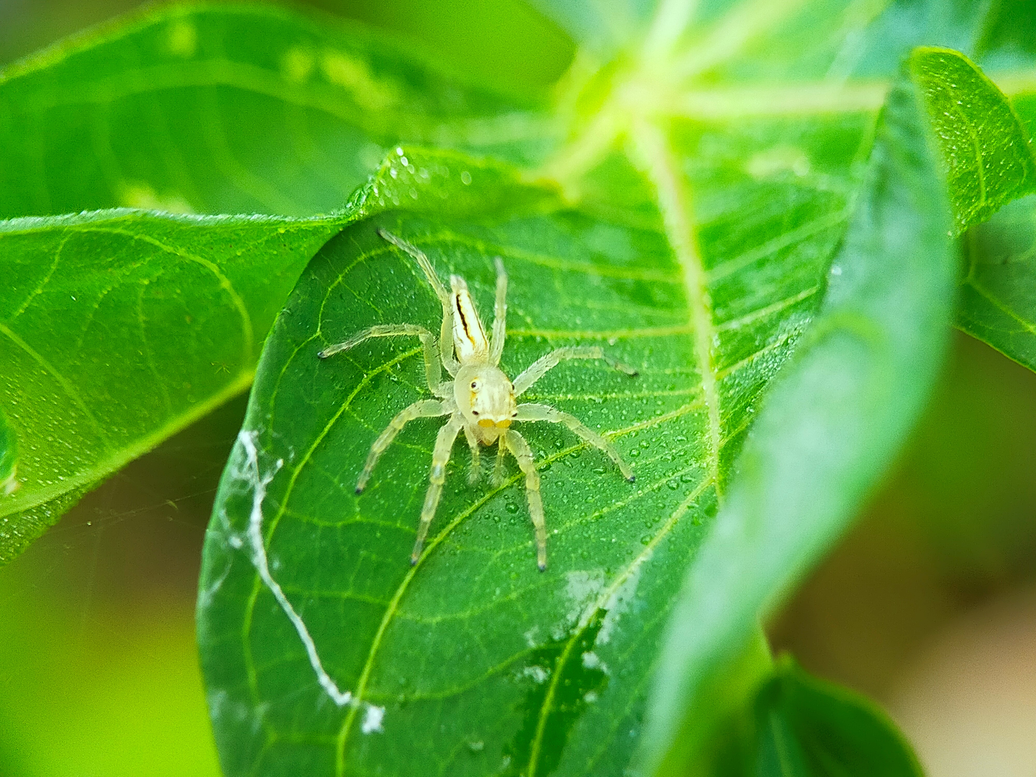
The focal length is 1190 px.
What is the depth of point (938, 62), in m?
0.055
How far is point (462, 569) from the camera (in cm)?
5.5
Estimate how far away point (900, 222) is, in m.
0.046
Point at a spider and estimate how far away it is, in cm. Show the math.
Pixel: (476, 394)
Opposite edges: (382, 229), (544, 568)
Apparent size = √((544 − 382)² + (568 − 229)²) = 376 px
Actual size ≈ 2.1 cm
Distance = focal length × actual size ÷ apparent size = 1190 × 2.1 ÷ 376 = 6.6 cm
